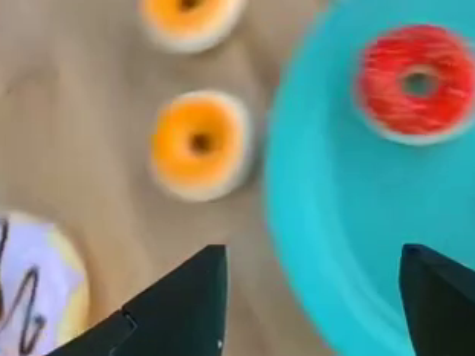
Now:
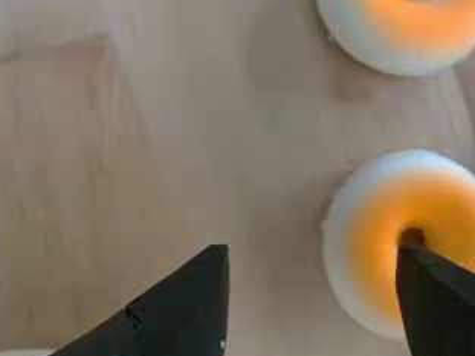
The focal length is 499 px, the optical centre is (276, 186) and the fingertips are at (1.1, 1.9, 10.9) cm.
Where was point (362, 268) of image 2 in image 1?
[162, 158]
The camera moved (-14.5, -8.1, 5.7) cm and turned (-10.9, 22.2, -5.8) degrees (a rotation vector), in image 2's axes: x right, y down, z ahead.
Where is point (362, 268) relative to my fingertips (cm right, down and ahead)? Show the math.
In image 1: (162, 158)
Lens distortion: small
Without the rotation = (162, 158) rotated by (10.9, -22.2, 5.8) degrees = (-74, 19)
Shift in x = -74 - 362 = -436 px
Pixels from centre = -74 - 276 = -350 px
Depth = (focal length * move right - pixels from centre * move ahead) / shift = (499 * (-14.5) - (-350) * 5.7) / (-436) = (-7235.5 - (-1995)) / (-436) = -5240.5 / (-436) = 12.0 cm
Right of the camera = (x - centre x) * depth / focal length = (362 - 276) * 12.0 / 499 = 2.1 cm
Down from the camera = (y - centre y) * depth / focal length = (268 - 186) * 12.0 / 499 = 2.0 cm
From the fingertips = (right, down, depth) - fingertips = (2.1, 2.0, 12.0) - (1.1, 1.9, 10.9) = (1.0, 0.1, 1.1) cm
Between the fingers? maybe
